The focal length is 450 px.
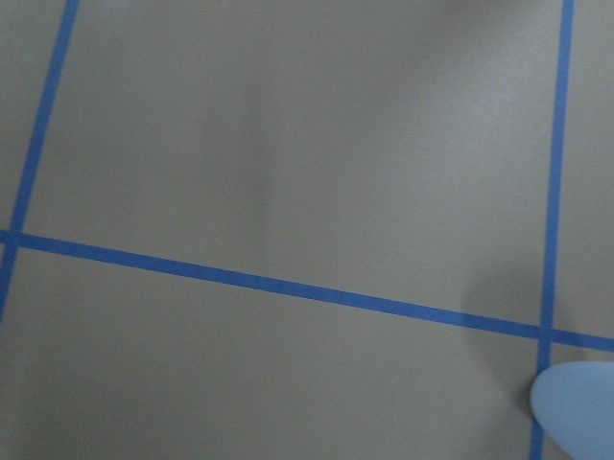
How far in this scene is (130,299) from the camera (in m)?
0.323

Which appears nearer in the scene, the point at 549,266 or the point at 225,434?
the point at 225,434

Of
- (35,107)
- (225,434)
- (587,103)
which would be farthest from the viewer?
(587,103)

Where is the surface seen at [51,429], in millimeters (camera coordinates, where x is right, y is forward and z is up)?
(-178, 309, -137)

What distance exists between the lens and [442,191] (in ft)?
1.143

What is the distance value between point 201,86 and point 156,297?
0.541 ft

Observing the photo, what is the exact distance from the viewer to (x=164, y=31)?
1.152 feet

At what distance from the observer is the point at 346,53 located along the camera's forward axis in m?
0.358

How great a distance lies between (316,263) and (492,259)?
136 millimetres

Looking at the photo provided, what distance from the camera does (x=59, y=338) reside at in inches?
12.47

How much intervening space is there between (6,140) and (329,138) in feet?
0.798

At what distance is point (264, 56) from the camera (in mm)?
354

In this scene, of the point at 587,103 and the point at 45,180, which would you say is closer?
the point at 45,180

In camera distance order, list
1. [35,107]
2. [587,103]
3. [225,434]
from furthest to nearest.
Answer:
1. [587,103]
2. [35,107]
3. [225,434]

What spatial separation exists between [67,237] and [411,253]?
25.5 centimetres

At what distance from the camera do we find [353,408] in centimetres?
32.3

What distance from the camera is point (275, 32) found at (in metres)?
0.357

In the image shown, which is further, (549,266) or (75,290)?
(549,266)

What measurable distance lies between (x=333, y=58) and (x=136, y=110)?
159 millimetres

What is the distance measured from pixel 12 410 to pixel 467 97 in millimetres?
411

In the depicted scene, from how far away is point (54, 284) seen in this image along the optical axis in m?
0.322

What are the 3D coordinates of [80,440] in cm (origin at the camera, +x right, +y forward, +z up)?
(-15.8, 30.9, -14.5)

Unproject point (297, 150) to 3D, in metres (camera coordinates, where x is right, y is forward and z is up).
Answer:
(-0.007, 0.346, 0.063)
